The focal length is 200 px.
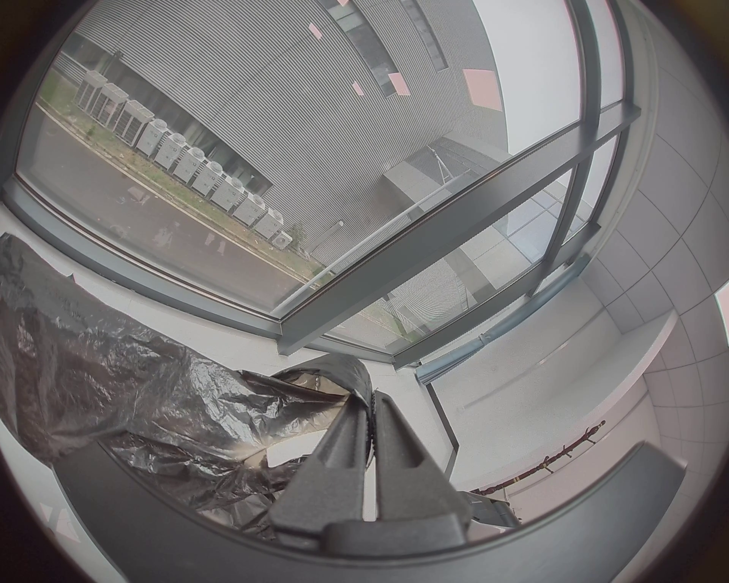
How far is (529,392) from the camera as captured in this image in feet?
6.240

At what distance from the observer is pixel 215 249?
1.755 feet

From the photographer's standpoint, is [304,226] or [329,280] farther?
[329,280]

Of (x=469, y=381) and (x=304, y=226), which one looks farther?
(x=469, y=381)

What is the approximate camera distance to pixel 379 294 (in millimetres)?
750

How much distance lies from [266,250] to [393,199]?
48.3 centimetres

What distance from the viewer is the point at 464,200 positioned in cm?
66.1

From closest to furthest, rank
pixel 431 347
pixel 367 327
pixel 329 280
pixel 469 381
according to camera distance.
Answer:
pixel 329 280
pixel 367 327
pixel 431 347
pixel 469 381

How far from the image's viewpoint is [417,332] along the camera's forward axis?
1.701 metres

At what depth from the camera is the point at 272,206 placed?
573 mm

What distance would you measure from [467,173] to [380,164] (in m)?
0.371

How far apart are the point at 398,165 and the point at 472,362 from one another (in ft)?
8.812

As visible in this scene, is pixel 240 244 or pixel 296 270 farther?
pixel 296 270

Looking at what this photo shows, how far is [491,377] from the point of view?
2229 mm

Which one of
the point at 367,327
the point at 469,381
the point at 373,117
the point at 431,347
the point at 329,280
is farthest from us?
the point at 469,381

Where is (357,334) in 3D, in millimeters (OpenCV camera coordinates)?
(-39, 294, 1325)

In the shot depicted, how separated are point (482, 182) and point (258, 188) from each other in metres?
0.821

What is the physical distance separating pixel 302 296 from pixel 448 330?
5.043ft

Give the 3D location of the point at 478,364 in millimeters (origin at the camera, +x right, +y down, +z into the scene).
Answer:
(1599, 1005, 2367)

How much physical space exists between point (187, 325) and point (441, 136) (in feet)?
3.903

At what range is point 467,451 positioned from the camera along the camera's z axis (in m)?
2.028

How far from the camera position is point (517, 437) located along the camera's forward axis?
1.714 metres

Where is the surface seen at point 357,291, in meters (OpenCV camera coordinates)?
(-0.022, 0.000, 0.760)
